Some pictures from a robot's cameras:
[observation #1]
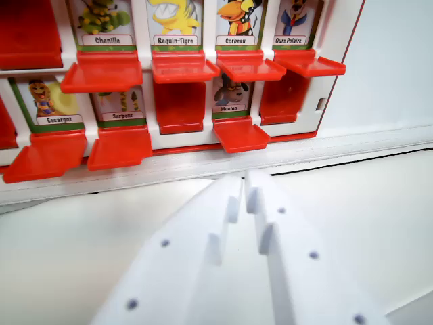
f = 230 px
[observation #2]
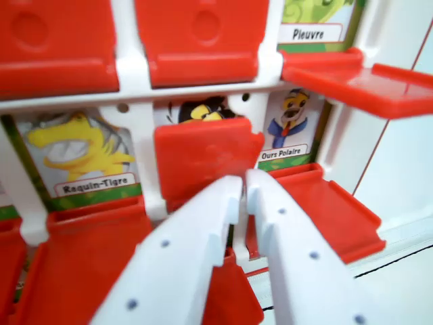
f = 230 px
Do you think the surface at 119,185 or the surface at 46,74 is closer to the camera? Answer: The surface at 46,74
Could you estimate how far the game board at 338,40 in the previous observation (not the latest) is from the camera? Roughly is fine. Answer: 13 centimeters
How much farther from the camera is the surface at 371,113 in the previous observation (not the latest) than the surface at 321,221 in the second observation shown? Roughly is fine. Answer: 12 centimeters
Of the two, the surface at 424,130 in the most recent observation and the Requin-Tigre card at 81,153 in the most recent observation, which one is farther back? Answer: The surface at 424,130 in the most recent observation
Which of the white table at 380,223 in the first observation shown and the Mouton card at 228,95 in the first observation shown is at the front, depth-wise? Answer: The Mouton card
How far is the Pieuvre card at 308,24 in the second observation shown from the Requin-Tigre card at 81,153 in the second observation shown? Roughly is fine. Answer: 7 centimeters
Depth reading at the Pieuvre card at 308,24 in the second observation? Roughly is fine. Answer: 6 centimeters
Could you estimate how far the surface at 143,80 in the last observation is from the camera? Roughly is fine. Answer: 5 centimeters
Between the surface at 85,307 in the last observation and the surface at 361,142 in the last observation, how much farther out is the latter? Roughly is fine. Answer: 3 centimeters
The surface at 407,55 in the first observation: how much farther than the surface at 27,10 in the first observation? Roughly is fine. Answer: 8 centimeters
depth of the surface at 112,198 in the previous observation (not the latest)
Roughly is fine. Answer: 15 centimeters
